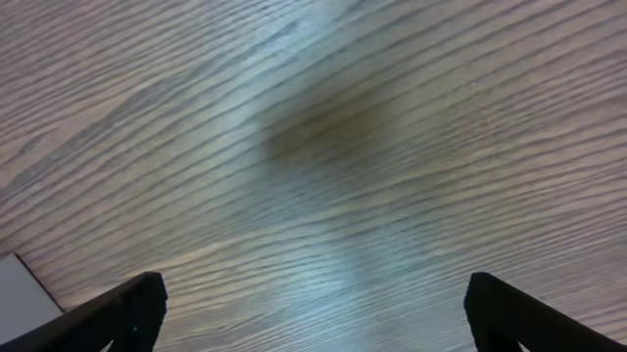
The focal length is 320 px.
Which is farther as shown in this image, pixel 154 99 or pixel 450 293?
pixel 450 293

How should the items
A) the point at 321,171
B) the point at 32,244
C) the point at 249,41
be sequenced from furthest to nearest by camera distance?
the point at 32,244
the point at 321,171
the point at 249,41

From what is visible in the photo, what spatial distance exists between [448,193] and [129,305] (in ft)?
0.674

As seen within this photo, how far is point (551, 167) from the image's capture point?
0.218 meters

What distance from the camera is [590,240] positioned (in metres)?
0.235

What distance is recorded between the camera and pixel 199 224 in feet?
0.773

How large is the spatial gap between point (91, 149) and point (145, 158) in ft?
0.124

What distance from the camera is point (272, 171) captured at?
0.222 metres

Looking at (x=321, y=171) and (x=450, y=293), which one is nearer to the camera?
(x=321, y=171)

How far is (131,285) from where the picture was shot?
8.1cm

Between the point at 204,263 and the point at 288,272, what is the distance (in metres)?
0.066

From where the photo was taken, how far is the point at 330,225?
234 mm

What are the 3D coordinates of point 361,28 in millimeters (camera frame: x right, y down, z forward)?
(31, -89, 193)

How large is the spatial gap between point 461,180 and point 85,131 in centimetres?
26.2

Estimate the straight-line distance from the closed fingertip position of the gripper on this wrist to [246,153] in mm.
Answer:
140

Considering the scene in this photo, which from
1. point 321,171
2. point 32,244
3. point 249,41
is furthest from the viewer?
point 32,244

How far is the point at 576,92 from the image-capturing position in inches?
7.97

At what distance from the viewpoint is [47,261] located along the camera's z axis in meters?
0.248

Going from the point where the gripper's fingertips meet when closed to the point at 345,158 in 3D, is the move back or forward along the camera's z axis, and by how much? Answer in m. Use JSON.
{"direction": "forward", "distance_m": 0.124}

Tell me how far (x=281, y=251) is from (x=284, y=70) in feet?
0.429

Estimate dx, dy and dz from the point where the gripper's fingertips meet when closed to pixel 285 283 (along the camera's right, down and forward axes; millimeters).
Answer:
(-20, 51, 155)

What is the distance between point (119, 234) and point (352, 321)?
0.642ft

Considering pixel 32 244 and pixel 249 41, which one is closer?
pixel 249 41

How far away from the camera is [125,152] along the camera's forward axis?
0.720 feet

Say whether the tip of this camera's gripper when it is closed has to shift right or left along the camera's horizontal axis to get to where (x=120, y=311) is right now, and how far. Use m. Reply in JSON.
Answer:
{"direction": "left", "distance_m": 0.045}

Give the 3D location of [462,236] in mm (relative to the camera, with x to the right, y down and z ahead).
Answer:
(113, 46, 235)

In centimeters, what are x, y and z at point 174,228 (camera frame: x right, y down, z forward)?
(-10.2, 4.0, 23.7)
